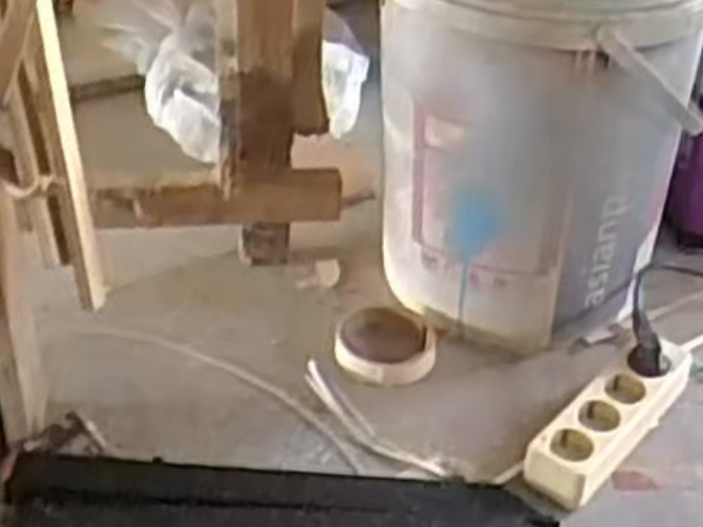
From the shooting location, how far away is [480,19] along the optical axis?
0.87m

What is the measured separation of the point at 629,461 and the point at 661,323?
0.623 feet

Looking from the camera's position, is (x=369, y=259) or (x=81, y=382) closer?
(x=81, y=382)

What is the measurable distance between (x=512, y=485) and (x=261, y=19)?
471mm

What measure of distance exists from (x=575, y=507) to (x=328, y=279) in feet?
1.19

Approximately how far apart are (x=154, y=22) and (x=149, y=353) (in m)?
0.50

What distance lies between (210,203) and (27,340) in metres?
0.20

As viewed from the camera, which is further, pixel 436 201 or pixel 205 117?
pixel 205 117

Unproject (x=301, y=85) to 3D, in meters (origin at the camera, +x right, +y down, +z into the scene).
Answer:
(-0.045, -0.164, 1.082)

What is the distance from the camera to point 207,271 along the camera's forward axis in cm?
114.6

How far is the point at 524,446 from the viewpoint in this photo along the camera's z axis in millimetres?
965

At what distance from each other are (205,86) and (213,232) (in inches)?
10.97

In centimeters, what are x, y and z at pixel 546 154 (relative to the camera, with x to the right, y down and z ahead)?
(15.8, -8.8, 93.7)

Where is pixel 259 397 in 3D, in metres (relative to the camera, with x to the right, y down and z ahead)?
(-0.077, 0.114, 1.013)

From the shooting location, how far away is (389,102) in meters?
1.01

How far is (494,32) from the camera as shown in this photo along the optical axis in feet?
2.85

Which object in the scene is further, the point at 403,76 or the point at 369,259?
the point at 369,259

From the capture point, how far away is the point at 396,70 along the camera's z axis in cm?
99.0

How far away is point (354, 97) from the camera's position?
137.2 cm

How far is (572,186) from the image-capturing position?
3.165ft

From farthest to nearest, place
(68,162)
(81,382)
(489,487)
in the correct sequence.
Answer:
(81,382), (489,487), (68,162)

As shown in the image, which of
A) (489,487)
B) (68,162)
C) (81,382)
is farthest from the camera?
(81,382)

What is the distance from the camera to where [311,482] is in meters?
0.91
